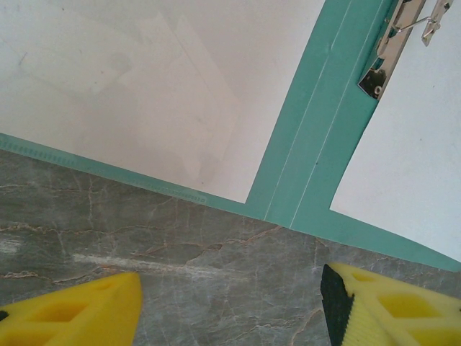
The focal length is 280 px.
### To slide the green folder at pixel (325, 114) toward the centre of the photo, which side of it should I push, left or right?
right

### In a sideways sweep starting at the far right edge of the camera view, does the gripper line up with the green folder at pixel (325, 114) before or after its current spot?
before

